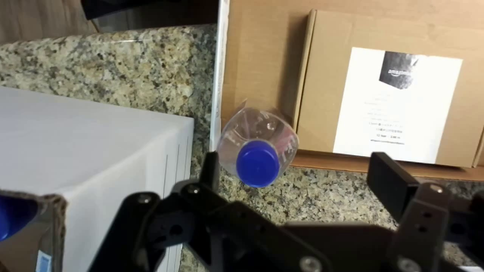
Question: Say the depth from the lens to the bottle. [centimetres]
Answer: The bottle sits about 18.9 cm away.

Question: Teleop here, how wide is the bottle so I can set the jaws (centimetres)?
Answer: Approximately 6.2 cm.

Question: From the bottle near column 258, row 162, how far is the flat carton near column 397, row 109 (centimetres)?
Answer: I'd say 22.9 cm.

